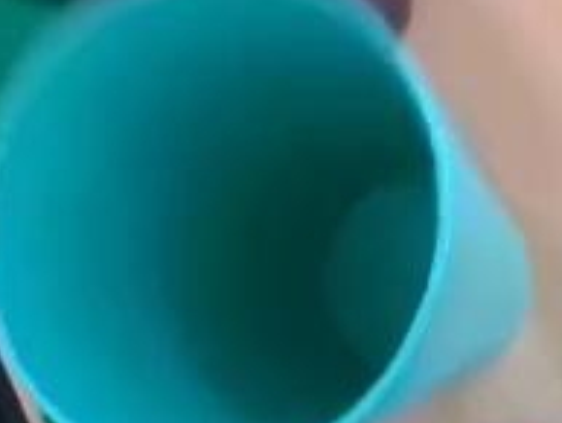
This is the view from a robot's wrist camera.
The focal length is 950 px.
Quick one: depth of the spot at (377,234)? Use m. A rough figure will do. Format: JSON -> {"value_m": 0.26}
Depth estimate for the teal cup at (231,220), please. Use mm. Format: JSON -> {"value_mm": 222}
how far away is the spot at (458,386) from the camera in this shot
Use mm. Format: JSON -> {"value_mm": 249}
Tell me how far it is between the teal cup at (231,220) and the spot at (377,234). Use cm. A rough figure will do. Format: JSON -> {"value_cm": 5}
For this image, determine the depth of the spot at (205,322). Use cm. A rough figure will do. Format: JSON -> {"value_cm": 21}
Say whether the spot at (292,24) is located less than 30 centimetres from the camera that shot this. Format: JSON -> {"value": true}
